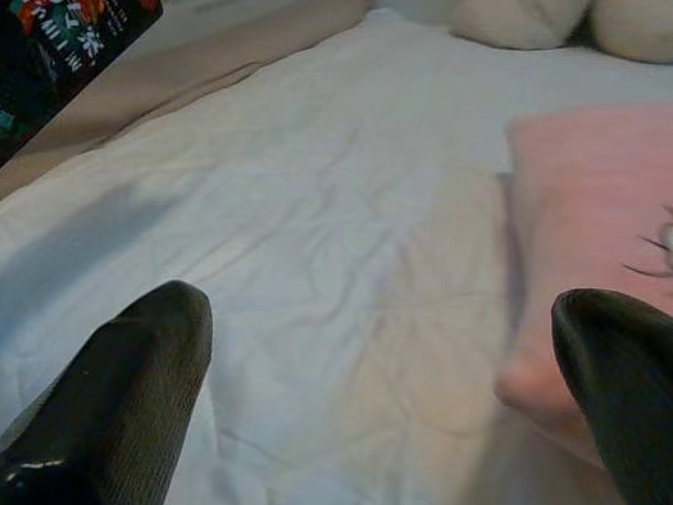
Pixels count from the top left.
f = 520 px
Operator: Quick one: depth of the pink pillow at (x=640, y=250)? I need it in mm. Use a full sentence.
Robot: In this image, the depth of the pink pillow at (x=640, y=250) is roughly 258 millimetres.
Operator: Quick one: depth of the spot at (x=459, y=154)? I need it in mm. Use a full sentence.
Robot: In this image, the depth of the spot at (x=459, y=154) is roughly 621 millimetres.
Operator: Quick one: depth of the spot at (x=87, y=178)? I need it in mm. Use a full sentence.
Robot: In this image, the depth of the spot at (x=87, y=178) is roughly 545 millimetres.
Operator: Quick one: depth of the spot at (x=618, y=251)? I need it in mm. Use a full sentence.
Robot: In this image, the depth of the spot at (x=618, y=251) is roughly 260 millimetres.
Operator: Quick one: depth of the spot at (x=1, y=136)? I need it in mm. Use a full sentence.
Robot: In this image, the depth of the spot at (x=1, y=136) is roughly 315 millimetres.
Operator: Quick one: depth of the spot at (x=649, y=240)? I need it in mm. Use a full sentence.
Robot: In this image, the depth of the spot at (x=649, y=240) is roughly 263 millimetres.
